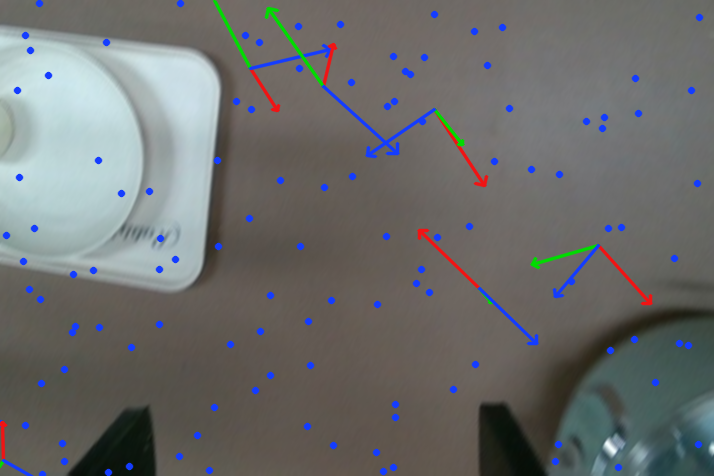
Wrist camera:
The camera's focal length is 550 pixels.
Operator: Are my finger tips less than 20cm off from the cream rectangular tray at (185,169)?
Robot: no
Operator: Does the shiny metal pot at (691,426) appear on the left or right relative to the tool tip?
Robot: right
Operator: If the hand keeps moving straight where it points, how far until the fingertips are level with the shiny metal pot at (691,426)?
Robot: 18cm
